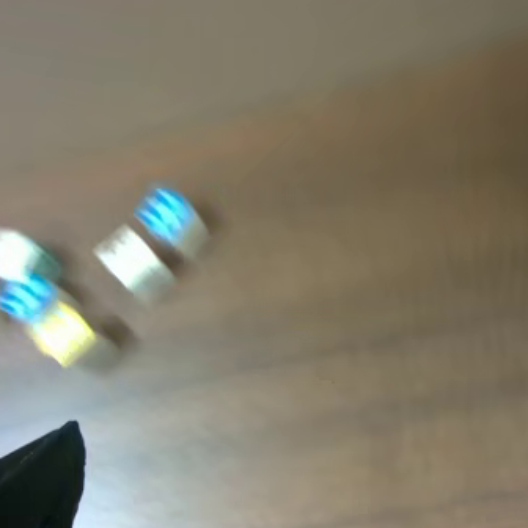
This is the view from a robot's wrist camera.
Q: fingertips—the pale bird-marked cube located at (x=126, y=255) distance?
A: 30.9cm from the fingertips.
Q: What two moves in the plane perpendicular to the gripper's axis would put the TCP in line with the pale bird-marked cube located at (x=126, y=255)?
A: You'd move 14.7cm left and 7.1cm down.
